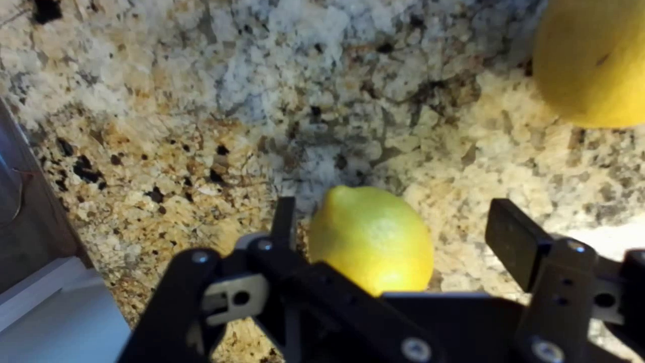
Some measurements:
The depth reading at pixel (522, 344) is 7.2 centimetres.
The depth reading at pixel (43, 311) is 130.7 centimetres.
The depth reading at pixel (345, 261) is 15.3 centimetres.
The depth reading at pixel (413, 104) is 18.3 centimetres.
